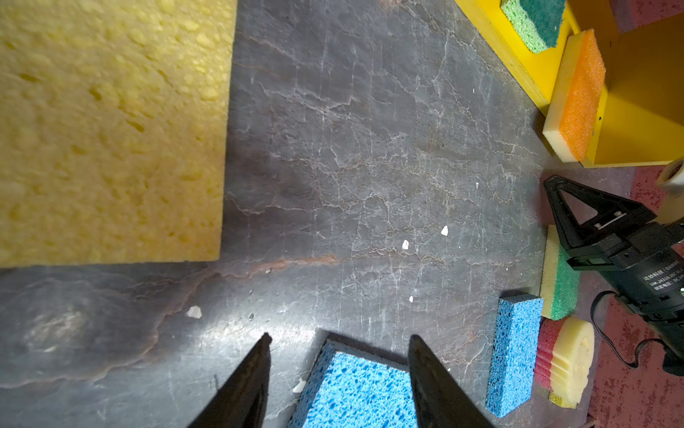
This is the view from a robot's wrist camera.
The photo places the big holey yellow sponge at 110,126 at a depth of 86 mm.
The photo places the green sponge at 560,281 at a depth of 319 mm.
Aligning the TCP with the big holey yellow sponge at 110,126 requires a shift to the left.
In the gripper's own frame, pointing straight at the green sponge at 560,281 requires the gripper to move down.
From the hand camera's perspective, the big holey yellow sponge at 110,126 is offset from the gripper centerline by 75 mm up.
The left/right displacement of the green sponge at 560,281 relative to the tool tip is 297 mm right.
